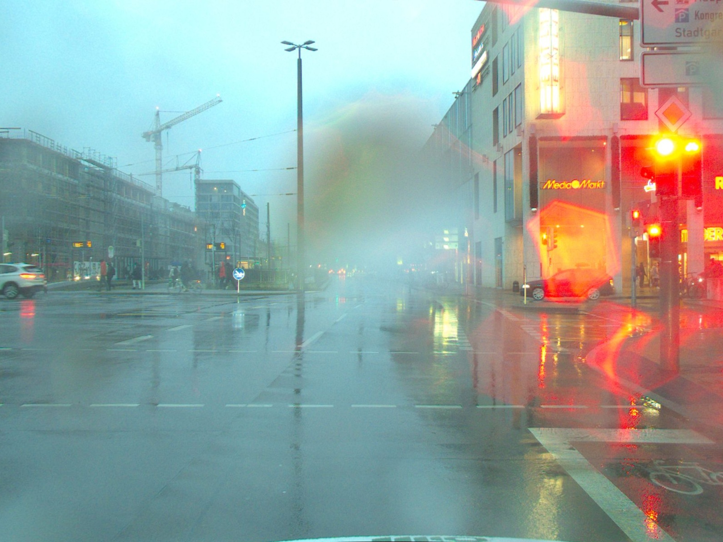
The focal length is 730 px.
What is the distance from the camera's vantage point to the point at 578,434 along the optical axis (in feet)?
22.1

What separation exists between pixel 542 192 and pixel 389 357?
17.3m

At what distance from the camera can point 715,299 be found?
86.6 feet

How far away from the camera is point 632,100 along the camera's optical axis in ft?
34.9

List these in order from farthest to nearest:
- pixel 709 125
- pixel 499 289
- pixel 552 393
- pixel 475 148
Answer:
pixel 475 148 → pixel 499 289 → pixel 709 125 → pixel 552 393

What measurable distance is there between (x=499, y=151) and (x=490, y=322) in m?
12.8

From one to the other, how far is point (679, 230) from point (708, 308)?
35458mm

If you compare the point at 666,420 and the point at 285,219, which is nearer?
the point at 666,420

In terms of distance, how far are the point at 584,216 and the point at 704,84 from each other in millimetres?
39059

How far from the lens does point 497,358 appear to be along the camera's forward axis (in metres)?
55.8

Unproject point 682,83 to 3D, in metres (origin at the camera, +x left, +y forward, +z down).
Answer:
(-4.65, 10.37, -2.59)

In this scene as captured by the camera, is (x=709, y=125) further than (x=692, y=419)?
Yes

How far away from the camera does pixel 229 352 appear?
3914 cm

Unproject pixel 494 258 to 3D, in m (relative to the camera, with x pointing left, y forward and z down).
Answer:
(-9.97, 54.27, -0.93)

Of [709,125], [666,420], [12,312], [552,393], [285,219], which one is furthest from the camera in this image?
[709,125]

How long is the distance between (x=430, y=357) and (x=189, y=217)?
80.3 feet

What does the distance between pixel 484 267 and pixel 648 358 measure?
4718 cm

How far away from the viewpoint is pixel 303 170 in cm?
4587

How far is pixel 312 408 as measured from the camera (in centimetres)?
783

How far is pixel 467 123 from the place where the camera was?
55567 millimetres

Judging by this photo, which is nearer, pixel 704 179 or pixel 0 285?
pixel 0 285

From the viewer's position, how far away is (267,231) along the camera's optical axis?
3967 cm

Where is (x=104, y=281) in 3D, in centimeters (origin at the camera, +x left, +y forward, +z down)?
(1535, 4432, 62)
